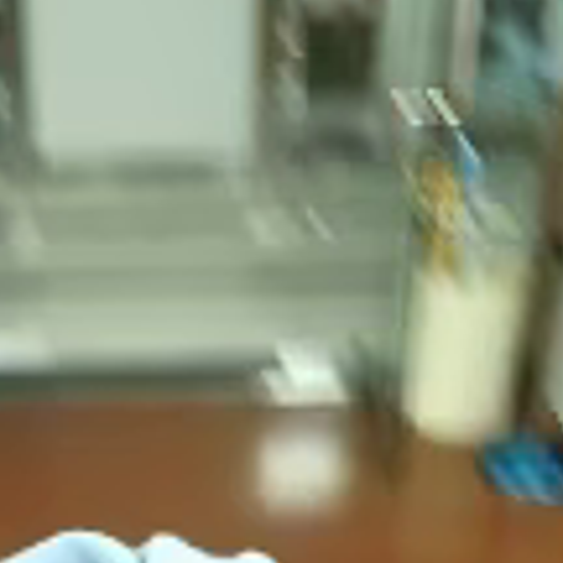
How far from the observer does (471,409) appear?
4.380 feet

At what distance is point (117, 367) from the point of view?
4.726 ft

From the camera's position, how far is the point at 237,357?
1.433 meters

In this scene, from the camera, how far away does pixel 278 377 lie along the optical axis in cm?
144.0

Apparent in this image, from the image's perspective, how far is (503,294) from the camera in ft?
4.197
